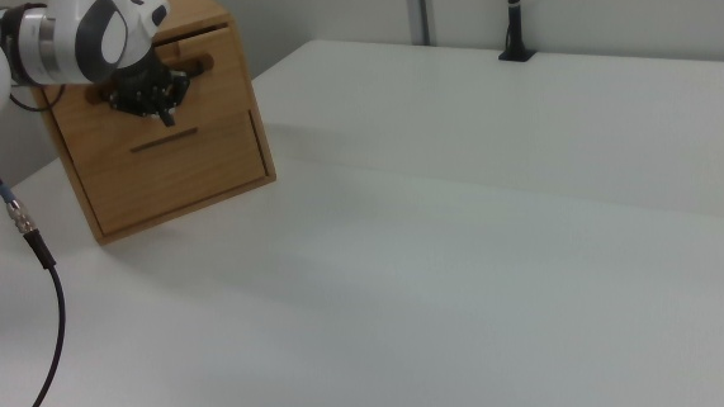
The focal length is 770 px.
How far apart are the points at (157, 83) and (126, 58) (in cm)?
10.1
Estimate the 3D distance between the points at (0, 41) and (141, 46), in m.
0.189
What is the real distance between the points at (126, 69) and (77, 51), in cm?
16.8
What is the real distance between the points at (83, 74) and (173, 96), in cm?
27.0
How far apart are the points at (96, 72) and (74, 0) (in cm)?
9.0
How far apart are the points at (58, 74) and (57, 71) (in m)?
0.004
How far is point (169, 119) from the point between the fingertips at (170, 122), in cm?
2.1
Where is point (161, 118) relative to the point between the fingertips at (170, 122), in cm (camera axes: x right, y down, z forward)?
-0.7, -0.3, -2.3
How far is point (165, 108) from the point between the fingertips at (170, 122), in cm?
5.0
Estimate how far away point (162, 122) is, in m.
1.261
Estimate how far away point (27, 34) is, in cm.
94.6
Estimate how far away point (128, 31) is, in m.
1.057
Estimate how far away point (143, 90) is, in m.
1.184
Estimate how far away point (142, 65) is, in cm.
111.5
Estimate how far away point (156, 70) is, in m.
1.144
